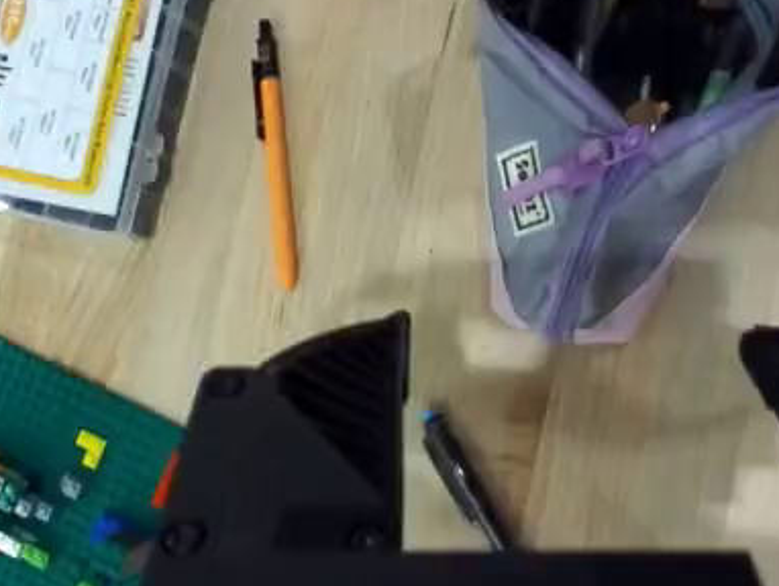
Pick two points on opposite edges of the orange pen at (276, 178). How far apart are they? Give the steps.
True size: about 14.6 cm
Opposite edges: (260, 21), (288, 289)
Apparent size = sqrt((288 - 260)^2 + (289 - 21)^2) = 269 px
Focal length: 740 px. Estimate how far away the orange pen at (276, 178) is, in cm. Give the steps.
Depth = focal length * true size / apparent size = 740 * 14.6 / 269 = 40.2 cm
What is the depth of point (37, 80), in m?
0.394
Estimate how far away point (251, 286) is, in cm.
40.2
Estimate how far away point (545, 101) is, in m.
0.310
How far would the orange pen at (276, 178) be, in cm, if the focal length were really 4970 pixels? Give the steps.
Depth = focal length * true size / apparent size = 4970 * 14.6 / 269 = 269.7 cm
